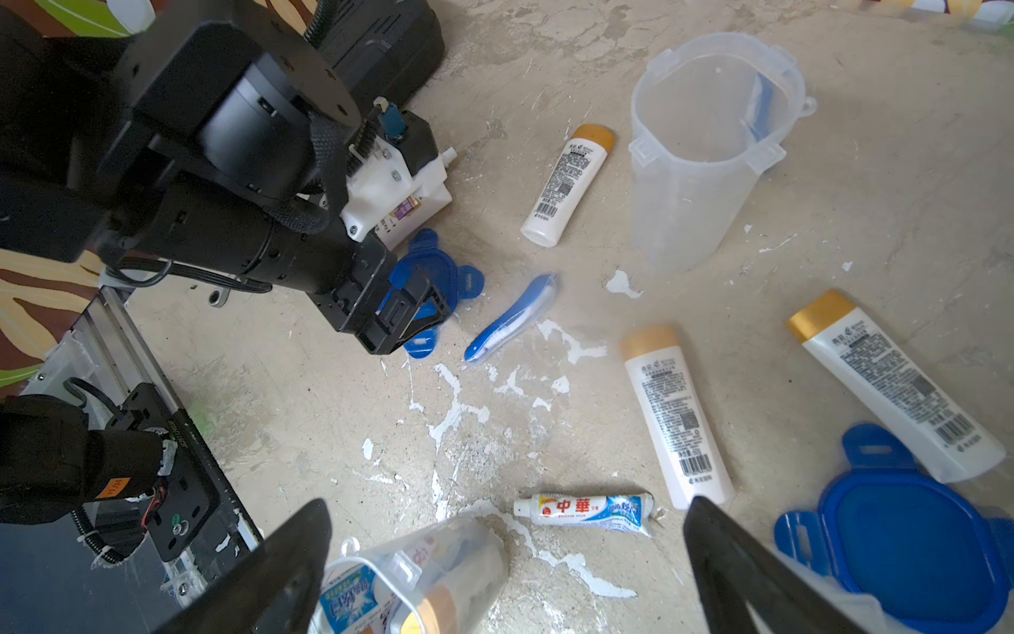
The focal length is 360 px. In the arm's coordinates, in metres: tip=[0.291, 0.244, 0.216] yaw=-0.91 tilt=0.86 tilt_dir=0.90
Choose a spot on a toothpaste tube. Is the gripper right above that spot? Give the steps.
Toothpaste tube: at (618, 513)
Where the gripper would land: (575, 482)
Error right in the image ≈ 0.030 m
Error up in the image ≈ -0.018 m
Image right, in the arm's axes = (cos(yaw), sin(yaw)) = (cos(-0.91), sin(-0.91)) = (0.614, -0.790)
Image up, in the arm's axes = (-sin(yaw), cos(yaw)) = (0.790, 0.614)
Move = error right · image right + error up · image up = 0.030 · (0.614, -0.790) + (-0.018) · (0.790, 0.614) = (0.004, -0.035) m
New position = tip + move = (0.291, 0.244) + (0.004, -0.035) = (0.295, 0.209) m
Distance to move = √(0.004² + (-0.035)²) = 0.035 m
Lined up (within 0.02 m)? 0.035 ≥ 0.02, so no
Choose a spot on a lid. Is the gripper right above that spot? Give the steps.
Lid: at (899, 538)
Where the gripper would land: (575, 482)
Error right in the image ≈ 0.193 m
Error up in the image ≈ -0.025 m
Image right, in the arm's axes = (cos(yaw), sin(yaw)) = (cos(-0.91), sin(-0.91)) = (0.614, -0.790)
Image up, in the arm's axes = (-sin(yaw), cos(yaw)) = (0.790, 0.614)
Move = error right · image right + error up · image up = 0.193 · (0.614, -0.790) + (-0.025) · (0.790, 0.614) = (0.099, -0.168) m
New position = tip + move = (0.291, 0.244) + (0.099, -0.168) = (0.390, 0.076) m
Distance to move = √(0.099² + (-0.168)²) = 0.195 m
Lined up (within 0.02 m)? 0.195 ≥ 0.02, so no
